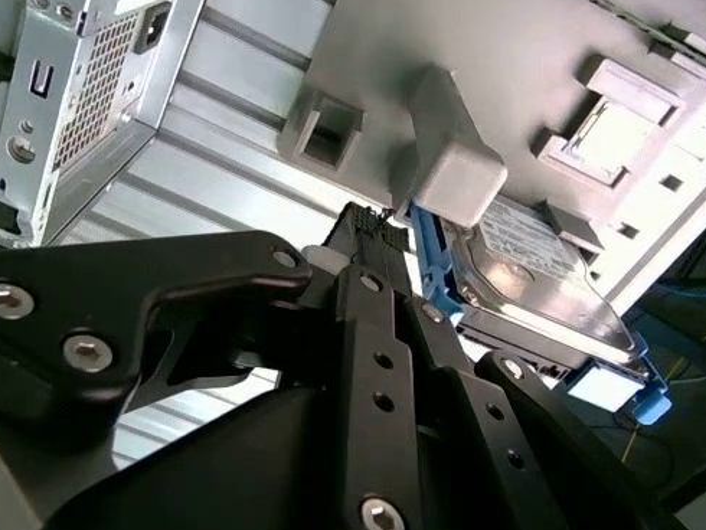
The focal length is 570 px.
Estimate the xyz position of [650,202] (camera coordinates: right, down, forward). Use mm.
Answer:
(193, -40, 375)

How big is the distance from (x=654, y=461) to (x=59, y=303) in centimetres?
185.9

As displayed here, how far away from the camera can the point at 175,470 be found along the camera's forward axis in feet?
0.214

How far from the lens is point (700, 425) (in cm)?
152.6

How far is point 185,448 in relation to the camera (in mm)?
69

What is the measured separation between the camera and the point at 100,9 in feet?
0.558

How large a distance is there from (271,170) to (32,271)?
29.8 cm

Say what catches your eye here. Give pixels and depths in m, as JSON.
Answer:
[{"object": "disk", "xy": [541, 270], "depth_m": 0.284}]

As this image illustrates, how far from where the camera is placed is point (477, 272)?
0.818 feet

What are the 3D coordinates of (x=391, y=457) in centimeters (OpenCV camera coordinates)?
(0.5, 2.5, 7.4)

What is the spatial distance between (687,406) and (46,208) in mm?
1666

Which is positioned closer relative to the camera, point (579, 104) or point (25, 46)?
point (25, 46)

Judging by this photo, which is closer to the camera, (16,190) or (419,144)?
(16,190)

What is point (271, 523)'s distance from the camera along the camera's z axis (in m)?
0.065

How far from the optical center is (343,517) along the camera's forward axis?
0.201ft

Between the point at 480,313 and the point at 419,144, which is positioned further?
the point at 419,144

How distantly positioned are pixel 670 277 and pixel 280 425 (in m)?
1.366

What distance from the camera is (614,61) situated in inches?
12.39
